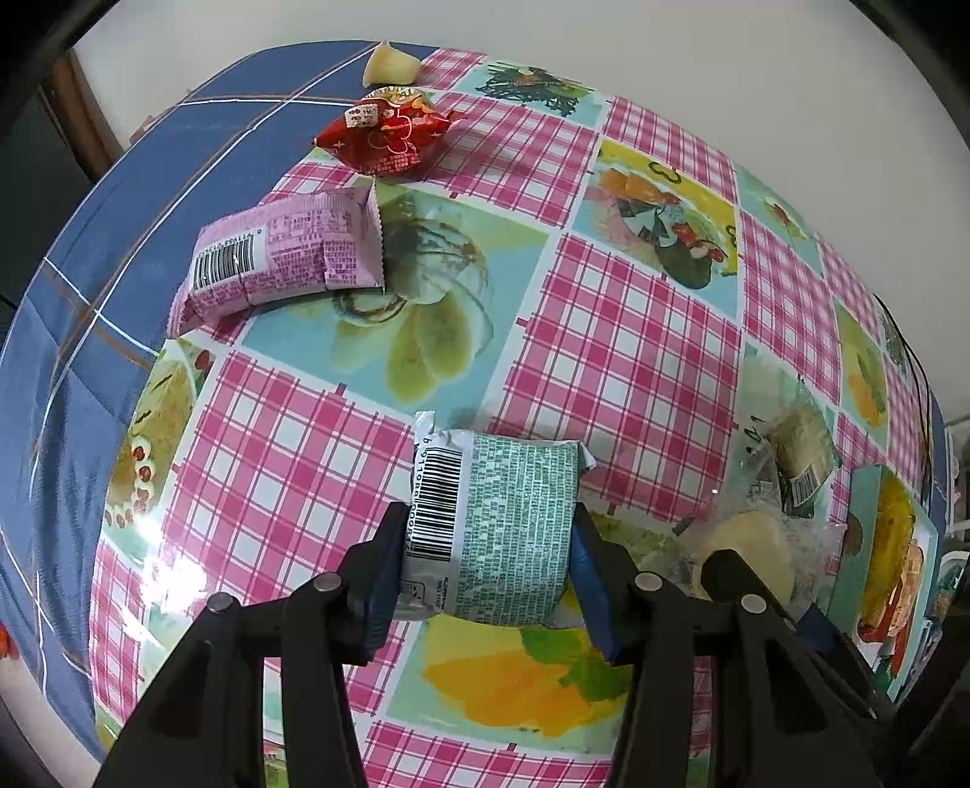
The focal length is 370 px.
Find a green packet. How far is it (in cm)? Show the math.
Location: (493, 502)
Edge pixels: (409, 514), (570, 531)
Apparent size = sqrt((570 - 409)^2 + (531 - 514)^2) = 162 px
Actual size: about 4.8 cm
Depth = focal length * actual size / apparent size = 370 * 4.8 / 162 = 11.0 cm
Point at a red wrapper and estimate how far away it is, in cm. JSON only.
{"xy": [382, 135], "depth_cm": 14.4}
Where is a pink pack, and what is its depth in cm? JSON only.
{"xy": [297, 244], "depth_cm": 12.4}
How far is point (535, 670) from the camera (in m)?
0.129
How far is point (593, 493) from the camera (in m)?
0.150
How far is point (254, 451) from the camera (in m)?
0.135
